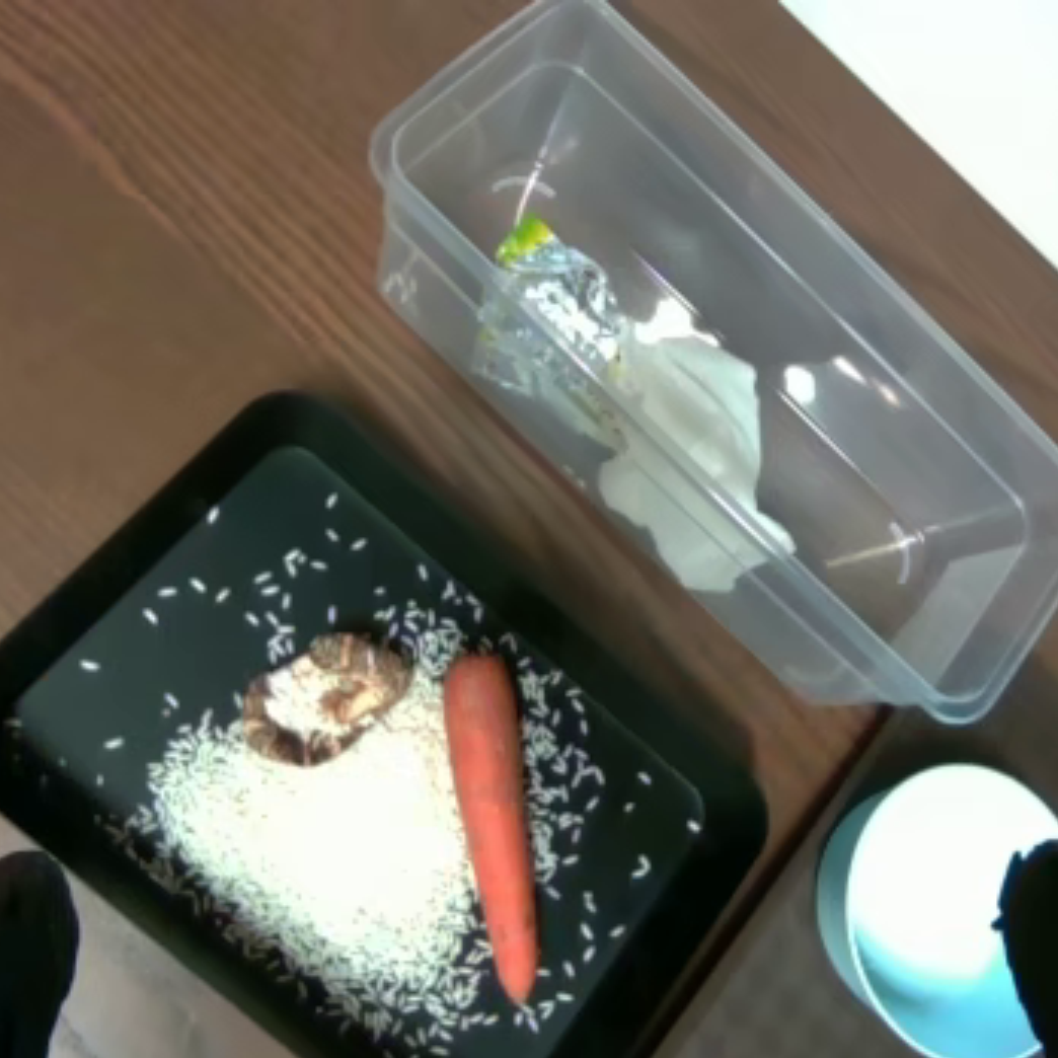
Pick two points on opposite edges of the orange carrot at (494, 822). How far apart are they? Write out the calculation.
Real span: about 13.6 cm
Edges: (474, 654), (517, 1001)
Span in the image = sqrt((517 - 474)^2 + (1001 - 654)^2) = 350 px
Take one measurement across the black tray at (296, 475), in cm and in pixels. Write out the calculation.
Real span: about 28.9 cm
Edges: (99, 550), (649, 1029)
Span in the image = sqrt((649 - 99)^2 + (1029 - 550)^2) = 729 px
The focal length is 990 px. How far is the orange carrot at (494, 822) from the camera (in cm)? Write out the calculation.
Depth = focal length * real span / span in the image = 990 * 13.6 / 350 = 38.5 cm
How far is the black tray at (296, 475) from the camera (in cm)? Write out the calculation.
Depth = focal length * real span / span in the image = 990 * 28.9 / 729 = 39.2 cm
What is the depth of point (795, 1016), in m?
0.426
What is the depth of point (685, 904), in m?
0.420
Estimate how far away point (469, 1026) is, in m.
0.387
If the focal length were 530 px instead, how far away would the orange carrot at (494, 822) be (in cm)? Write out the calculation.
Depth = focal length * real span / span in the image = 530 * 13.6 / 350 = 20.6 cm
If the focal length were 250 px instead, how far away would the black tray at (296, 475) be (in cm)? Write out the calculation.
Depth = focal length * real span / span in the image = 250 * 28.9 / 729 = 9.9 cm
